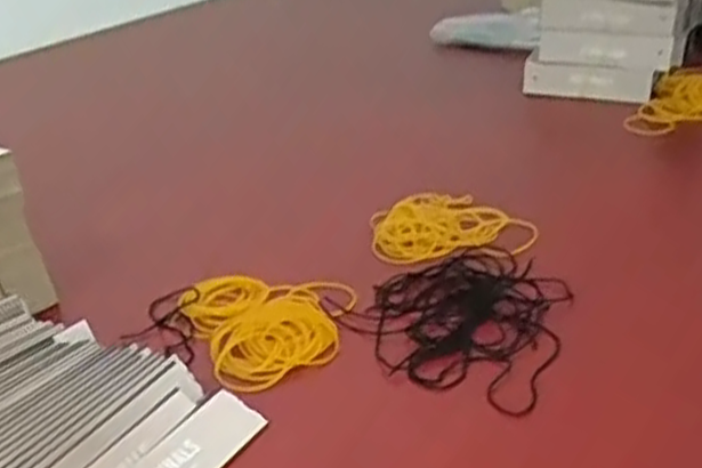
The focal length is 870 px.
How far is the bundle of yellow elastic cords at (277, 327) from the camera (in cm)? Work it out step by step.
Opposite edges: (177, 299), (350, 311)
Real size ≈ 11.1 cm
Apparent size = √((350 − 177)² + (311 − 299)²) = 173 px
Distance = focal length × real size ÷ apparent size = 870 × 11.1 ÷ 173 = 55.8 cm
